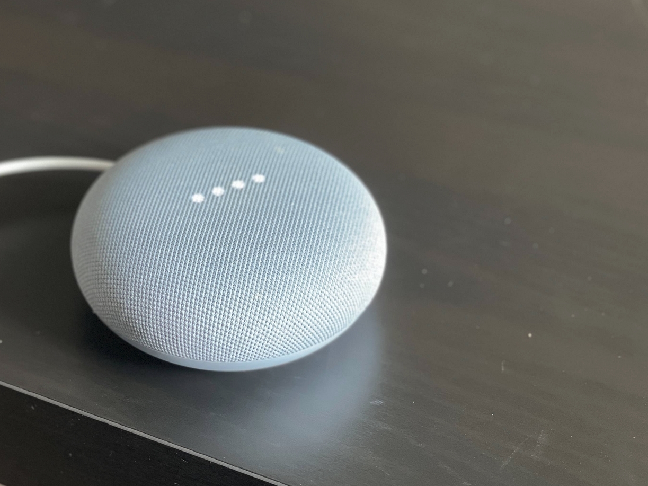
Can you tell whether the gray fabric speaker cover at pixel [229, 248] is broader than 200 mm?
No.

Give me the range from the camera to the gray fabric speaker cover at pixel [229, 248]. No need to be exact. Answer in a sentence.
Seen from the camera, the gray fabric speaker cover at pixel [229, 248] lies at a depth of 32 cm.

